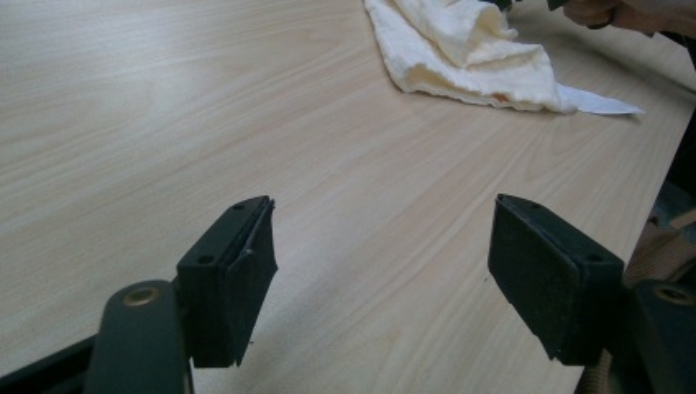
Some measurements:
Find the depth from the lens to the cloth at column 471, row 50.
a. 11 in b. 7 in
a.
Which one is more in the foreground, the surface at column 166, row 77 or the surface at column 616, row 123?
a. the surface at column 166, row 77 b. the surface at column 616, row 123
a.
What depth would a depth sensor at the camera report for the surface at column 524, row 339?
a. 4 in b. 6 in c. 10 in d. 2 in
b.
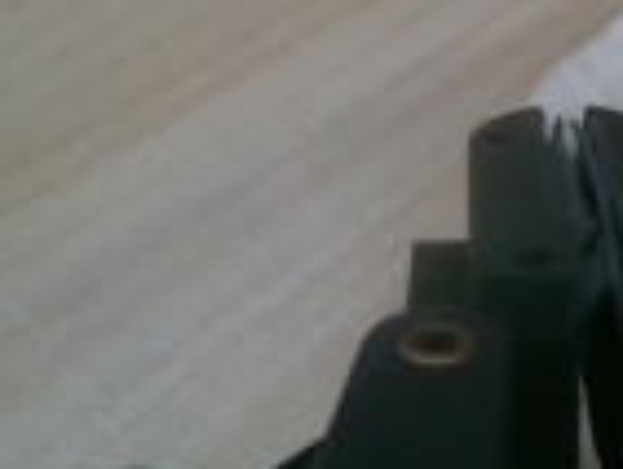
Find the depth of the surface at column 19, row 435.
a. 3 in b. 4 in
b.
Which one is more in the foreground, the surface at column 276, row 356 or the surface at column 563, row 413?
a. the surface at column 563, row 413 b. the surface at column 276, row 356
a.
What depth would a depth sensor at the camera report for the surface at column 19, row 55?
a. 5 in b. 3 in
a.
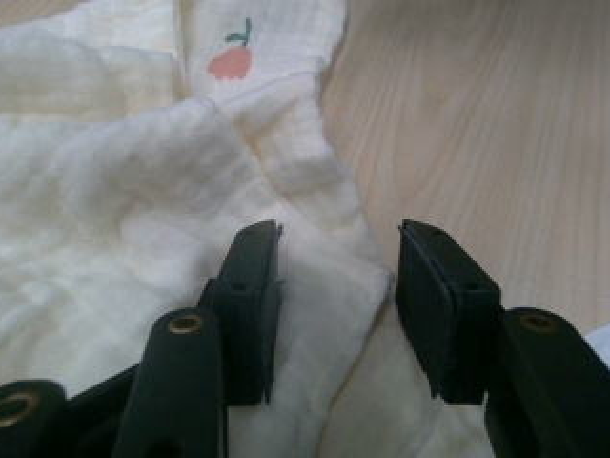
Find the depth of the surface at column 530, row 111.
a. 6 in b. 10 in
a.
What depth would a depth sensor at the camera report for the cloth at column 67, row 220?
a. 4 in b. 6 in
a.
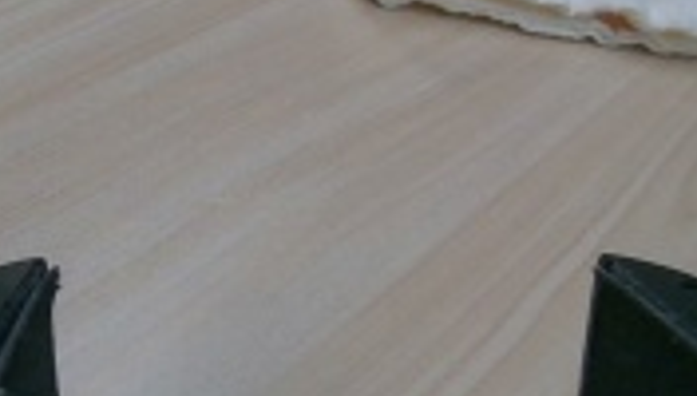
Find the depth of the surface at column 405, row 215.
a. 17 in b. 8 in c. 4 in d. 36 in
b.
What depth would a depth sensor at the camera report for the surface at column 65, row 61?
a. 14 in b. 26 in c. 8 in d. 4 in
c.
